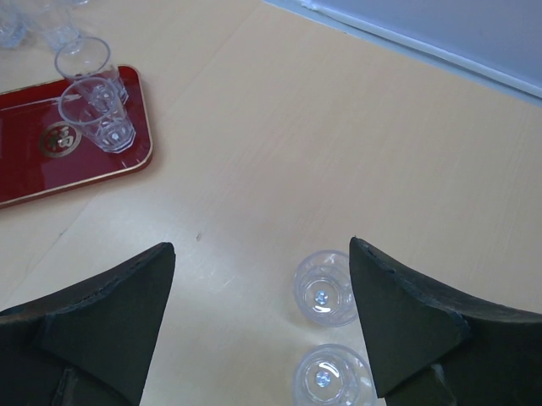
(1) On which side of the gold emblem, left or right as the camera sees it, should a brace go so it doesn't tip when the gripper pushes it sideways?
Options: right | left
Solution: left
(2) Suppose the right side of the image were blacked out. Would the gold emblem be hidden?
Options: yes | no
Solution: no
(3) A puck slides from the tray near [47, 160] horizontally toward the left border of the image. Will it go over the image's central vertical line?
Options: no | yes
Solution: no
